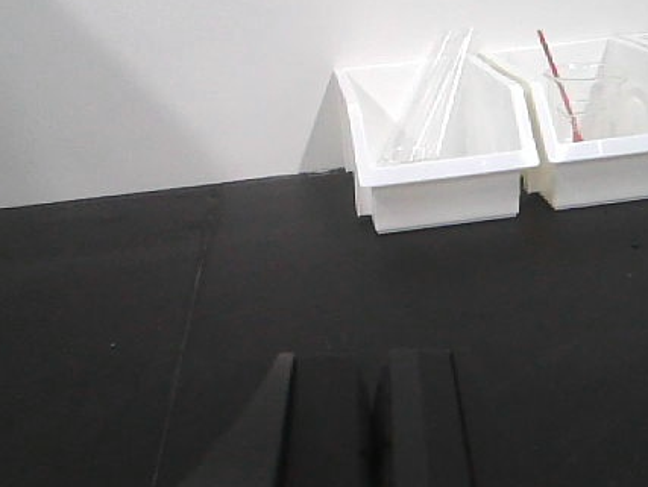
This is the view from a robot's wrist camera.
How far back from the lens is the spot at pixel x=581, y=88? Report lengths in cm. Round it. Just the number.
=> 81
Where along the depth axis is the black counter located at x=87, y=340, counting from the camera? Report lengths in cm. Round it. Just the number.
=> 53
